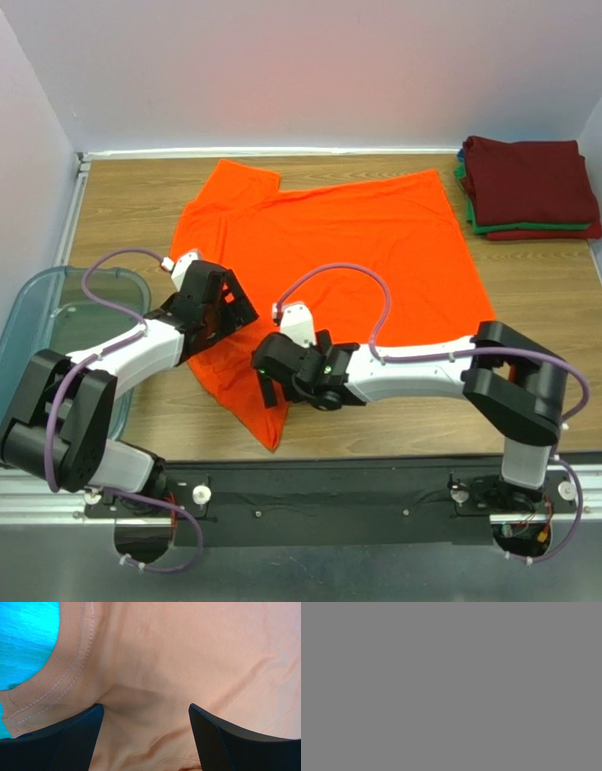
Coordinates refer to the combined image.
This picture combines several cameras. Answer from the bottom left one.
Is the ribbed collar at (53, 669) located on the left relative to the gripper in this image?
yes
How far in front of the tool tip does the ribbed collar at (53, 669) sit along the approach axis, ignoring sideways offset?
0.5 in
